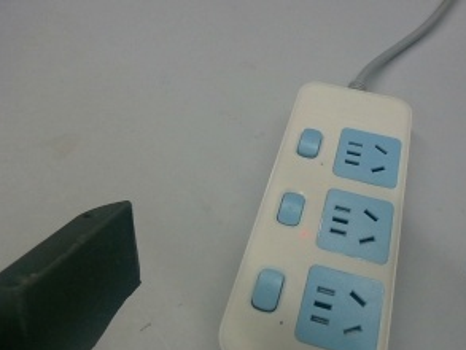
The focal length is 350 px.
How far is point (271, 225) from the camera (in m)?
0.170
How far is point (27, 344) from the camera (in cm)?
5.7
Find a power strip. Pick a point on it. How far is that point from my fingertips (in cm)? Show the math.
Where the fingertips would meet: pixel (300, 210), depth ~ 11.2 cm
Power strip: pixel (326, 239), depth ~ 16.6 cm
Forward = object depth - fingertip depth = 16.6 - 11.2 = 5.4 cm
Right of the fingertips ~ 1.7 cm
Down from the fingertips ~ 1.7 cm
Straight-line distance = sqrt(forward**2 + right**2 + down**2) = sqrt(5.4**2 + 1.7**2 + 1.7**2) = 5.9 cm
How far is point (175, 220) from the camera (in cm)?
20.4
